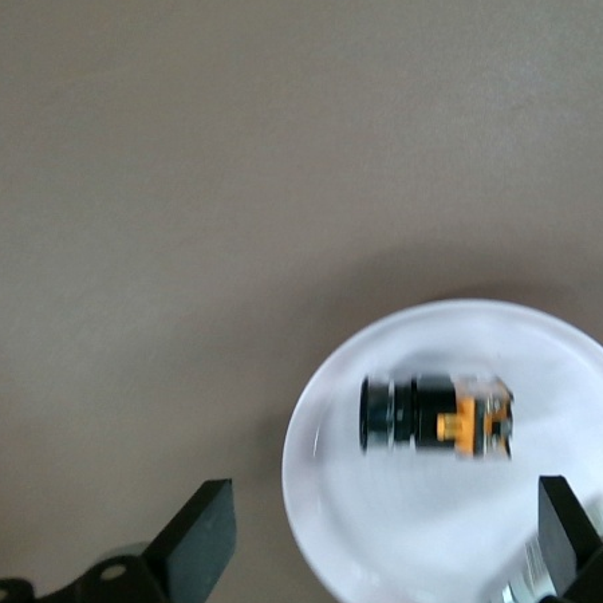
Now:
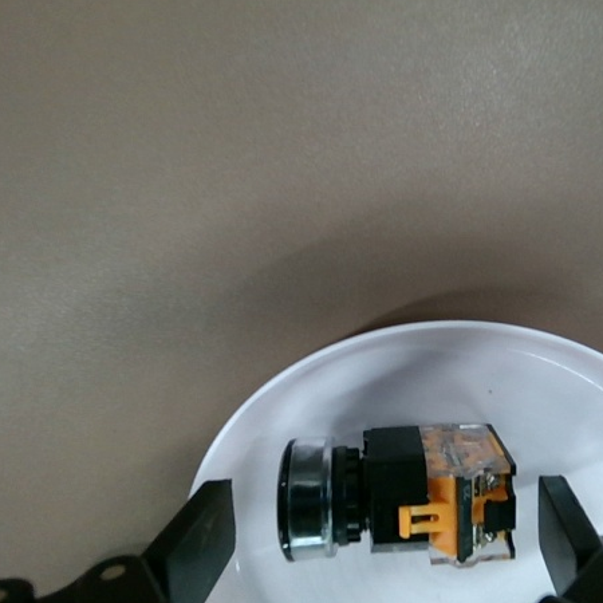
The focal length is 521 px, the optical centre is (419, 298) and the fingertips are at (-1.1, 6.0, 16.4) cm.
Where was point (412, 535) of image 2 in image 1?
[444, 439]
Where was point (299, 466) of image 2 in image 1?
[373, 393]
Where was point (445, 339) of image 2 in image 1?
[469, 314]
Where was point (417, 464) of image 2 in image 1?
[450, 393]
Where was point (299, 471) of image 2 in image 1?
[374, 395]
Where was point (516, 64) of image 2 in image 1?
[524, 140]
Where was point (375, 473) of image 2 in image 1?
[423, 398]
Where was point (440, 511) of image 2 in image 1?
[463, 421]
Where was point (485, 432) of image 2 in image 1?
[494, 379]
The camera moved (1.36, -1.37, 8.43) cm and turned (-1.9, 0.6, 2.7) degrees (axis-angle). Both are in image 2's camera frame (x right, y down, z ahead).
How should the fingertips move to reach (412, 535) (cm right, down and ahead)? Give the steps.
In image 1: (444, 439)
Lens distortion: small
With the camera's turn undone = (444, 439) rotated by (1.9, -0.6, -2.7) degrees = (445, 419)
Disparity in y = 419 - 535 = -116 px
Pixels from centre = 419 - 298 = 121 px
Depth = (focal length * move down - pixels from centre * move ahead) / disparity = (521 * (-1.37) - 121 * 8.43) / (-116) = (-713.77 - 1020.03) / (-116) = -1733.8 / (-116) = 14.9 cm
Right of the camera = (x - centre x) * depth / focal length = (412 - 419) * 14.9 / 521 = -0.2 cm
Down from the camera = (y - centre y) * depth / focal length = (535 - 298) * 14.9 / 521 = 6.8 cm
Offset = (right, down, depth) - fingertips = (-0.2, 6.8, 14.9) - (-1.1, 6.0, 16.4) = (0.9, 0.8, -1.5) cm
Between the fingers? yes
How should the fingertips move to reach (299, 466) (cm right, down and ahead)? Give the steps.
In image 1: (373, 393)
Lens distortion: small
With the camera's turn undone = (373, 393) rotated by (1.9, -0.6, -2.7) degrees = (372, 378)
Disparity in y = 378 - 466 = -88 px
Pixels from centre = 378 - 298 = 80 px
Depth = (focal length * move down - pixels from centre * move ahead) / disparity = (521 * (-1.37) - 80 * 8.43) / (-88) = (-713.77 - 674.4) / (-88) = -1388.17 / (-88) = 15.8 cm
Right of the camera = (x - centre x) * depth / focal length = (299 - 419) * 15.8 / 521 = -3.6 cm
Down from the camera = (y - centre y) * depth / focal length = (466 - 298) * 15.8 / 521 = 5.1 cm
Offset = (right, down, depth) - fingertips = (-3.6, 5.1, 15.8) - (-1.1, 6.0, 16.4) = (-2.5, -0.9, -0.6) cm
Between the fingers? maybe
